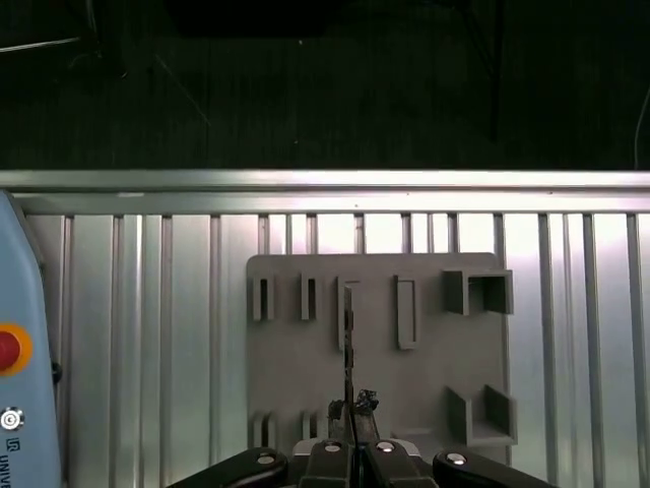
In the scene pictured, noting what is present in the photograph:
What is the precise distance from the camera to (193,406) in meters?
0.32

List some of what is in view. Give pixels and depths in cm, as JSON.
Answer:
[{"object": "single grey holder plate", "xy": [296, 376], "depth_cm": 31.9}]

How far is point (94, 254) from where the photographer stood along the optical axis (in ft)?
1.06

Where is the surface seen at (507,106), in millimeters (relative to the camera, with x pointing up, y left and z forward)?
(414, -530, 1161)

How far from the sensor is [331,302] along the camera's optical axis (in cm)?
32.1

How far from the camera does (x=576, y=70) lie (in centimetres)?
117.9

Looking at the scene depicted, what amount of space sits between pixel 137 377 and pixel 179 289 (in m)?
0.08

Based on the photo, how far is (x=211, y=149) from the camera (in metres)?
1.13

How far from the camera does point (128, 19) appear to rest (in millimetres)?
1134

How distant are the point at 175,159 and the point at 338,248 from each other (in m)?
0.94

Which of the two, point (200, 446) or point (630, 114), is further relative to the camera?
point (630, 114)

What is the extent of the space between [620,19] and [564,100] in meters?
0.31

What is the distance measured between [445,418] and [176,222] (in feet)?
0.88

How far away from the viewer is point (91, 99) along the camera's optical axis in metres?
1.12

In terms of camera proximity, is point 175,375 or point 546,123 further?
point 546,123

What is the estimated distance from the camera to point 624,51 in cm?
119.3

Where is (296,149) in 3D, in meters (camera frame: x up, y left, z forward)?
(0.278, 0.082, 1.134)

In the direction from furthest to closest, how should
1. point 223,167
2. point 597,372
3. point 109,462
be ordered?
point 223,167, point 597,372, point 109,462
